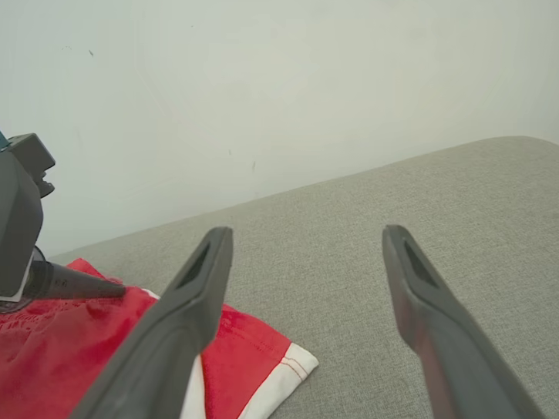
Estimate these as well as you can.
| garment pixel | [19, 376] |
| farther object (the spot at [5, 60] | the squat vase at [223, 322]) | No squat vase in view |
